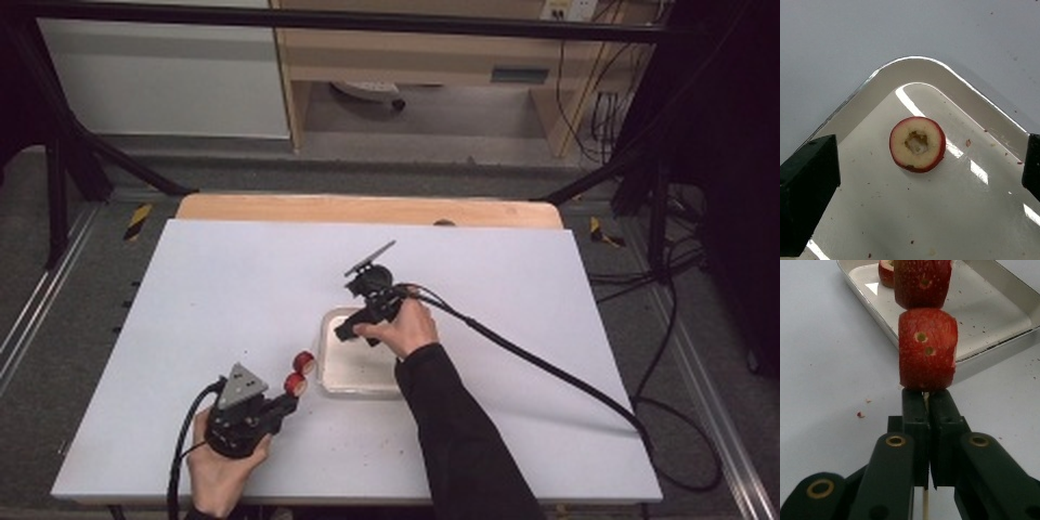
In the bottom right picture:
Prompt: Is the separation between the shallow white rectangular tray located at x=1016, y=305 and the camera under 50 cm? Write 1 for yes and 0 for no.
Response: 1

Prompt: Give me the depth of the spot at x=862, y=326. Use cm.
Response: Approximately 17.6 cm.

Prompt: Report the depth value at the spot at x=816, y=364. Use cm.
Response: Approximately 14.9 cm.

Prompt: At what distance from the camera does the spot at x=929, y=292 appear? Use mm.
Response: Approximately 82 mm.

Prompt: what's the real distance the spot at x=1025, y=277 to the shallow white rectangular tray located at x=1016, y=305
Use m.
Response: Approximately 0.071 m.

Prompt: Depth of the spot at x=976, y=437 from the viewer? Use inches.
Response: Approximately 2.8 in.

